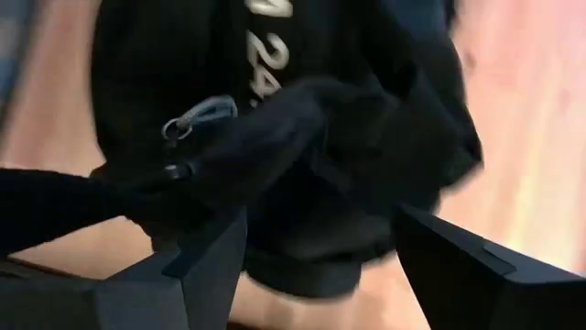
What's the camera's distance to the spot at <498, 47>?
The camera is 34.9 cm from the spot at <498, 47>.
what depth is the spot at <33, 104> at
The depth is 34.9 cm.
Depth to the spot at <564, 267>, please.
Maybe 33.7 cm.
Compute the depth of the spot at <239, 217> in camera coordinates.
I'd say 9.4 cm.
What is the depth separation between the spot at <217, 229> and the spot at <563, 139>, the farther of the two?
It's 26.2 cm farther away.
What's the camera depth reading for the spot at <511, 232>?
The depth is 34.0 cm.
